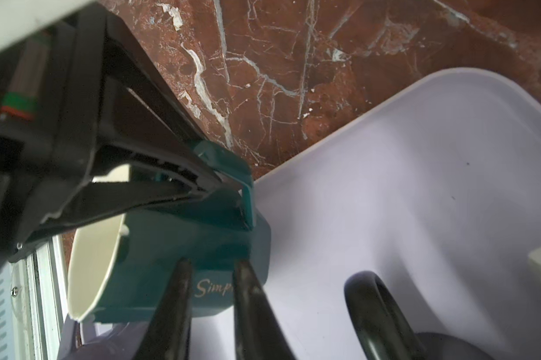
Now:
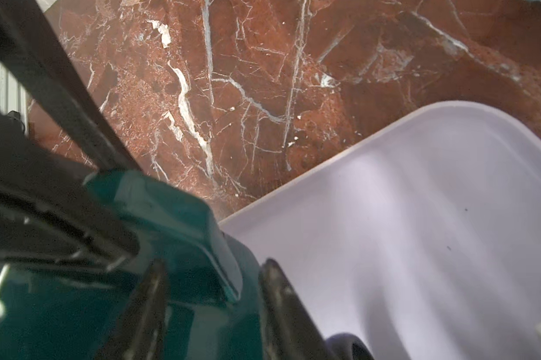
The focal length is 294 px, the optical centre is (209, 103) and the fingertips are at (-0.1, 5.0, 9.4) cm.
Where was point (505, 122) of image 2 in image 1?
[504, 85]
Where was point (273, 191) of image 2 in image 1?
[291, 158]
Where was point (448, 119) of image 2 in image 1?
[453, 85]
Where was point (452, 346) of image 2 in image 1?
[456, 278]
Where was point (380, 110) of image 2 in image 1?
[389, 80]
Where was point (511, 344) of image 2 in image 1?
[509, 273]
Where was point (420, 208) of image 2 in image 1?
[428, 164]
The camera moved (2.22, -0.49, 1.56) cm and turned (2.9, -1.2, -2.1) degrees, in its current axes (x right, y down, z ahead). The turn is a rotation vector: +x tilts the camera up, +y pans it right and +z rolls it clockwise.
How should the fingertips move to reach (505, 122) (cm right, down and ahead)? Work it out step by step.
Match in image 1: (504, 85)
Lens distortion: small, but non-square pixels can throw off triangulation
Estimated depth ≈ 15.6 cm
Right of the camera = (x - centre x) · depth / focal length = (505 - 209) · 15.6 / 294 = 15.7 cm
Down from the camera = (y - centre y) · depth / focal length = (122 - 103) · 15.6 / 294 = 1.0 cm
Offset = (right, down, depth) - fingertips = (15.7, 1.0, 15.6) - (-0.1, 5.0, 9.4) = (15.8, -4.0, 6.2) cm
Between the fingers? no
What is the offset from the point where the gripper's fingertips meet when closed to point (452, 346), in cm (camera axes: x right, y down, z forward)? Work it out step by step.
Match in image 1: (456, 278)
Lens distortion: small
Corrected for the turn = (456, 278) rotated by (-2.9, 1.2, 2.1) degrees = (468, 312)
Disparity in y = 312 - 346 = -34 px
Pixels from centre = 312 - 103 = 209 px
Depth = (focal length · move down - pixels from centre · move ahead) / disparity = (294 · (-0.49) - 209 · 1.56) / (-34) = (-144.06 - 326.04) / (-34) = -470.1 / (-34) = 13.8 cm
Right of the camera ≈ 11.5 cm
Down from the camera ≈ 10.7 cm
Offset = (right, down, depth) - fingertips = (11.5, 10.7, 13.8) - (-0.1, 5.0, 9.4) = (11.6, 5.7, 4.4) cm
Between the fingers? no
